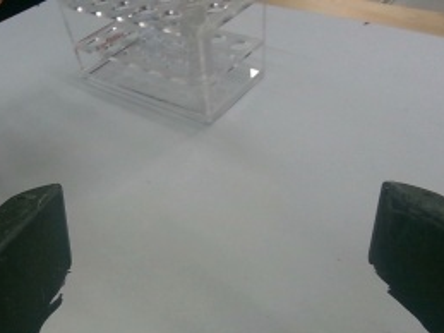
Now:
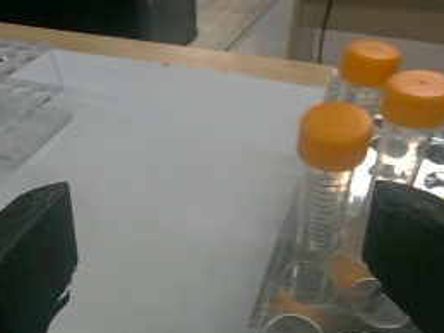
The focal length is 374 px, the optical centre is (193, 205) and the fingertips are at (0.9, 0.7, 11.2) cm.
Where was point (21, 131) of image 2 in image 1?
[215, 86]
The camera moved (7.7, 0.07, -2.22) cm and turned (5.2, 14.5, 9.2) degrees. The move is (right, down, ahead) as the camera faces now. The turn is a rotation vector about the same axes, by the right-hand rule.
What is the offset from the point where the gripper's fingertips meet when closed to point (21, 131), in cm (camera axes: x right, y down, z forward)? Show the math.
In image 1: (215, 86)
Lens distortion: small
Corrected for the turn = (215, 86) rotated by (-5.2, -14.5, -9.2) degrees = (104, 126)
Parallax in x = 104 - 21 = 83 px
Pixels from centre = 104 - 193 = -89 px
Depth = (focal length * move right - pixels from centre * move ahead) / parallax = (374 * 7.7 - (-89) * (-2.22)) / 83 = (2879.8 - 197.58) / 83 = 2682.22 / 83 = 32.3 cm
Right of the camera = (x - centre x) * depth / focal length = (21 - 193) * 32.3 / 374 = -14.9 cm
Down from the camera = (y - centre y) * depth / focal length = (131 - 205) * 32.3 / 374 = -6.4 cm
Offset = (right, down, depth) - fingertips = (-14.9, -6.4, 32.3) - (0.9, 0.7, 11.2) = (-15.8, -7.1, 21.1) cm
Between the fingers? no
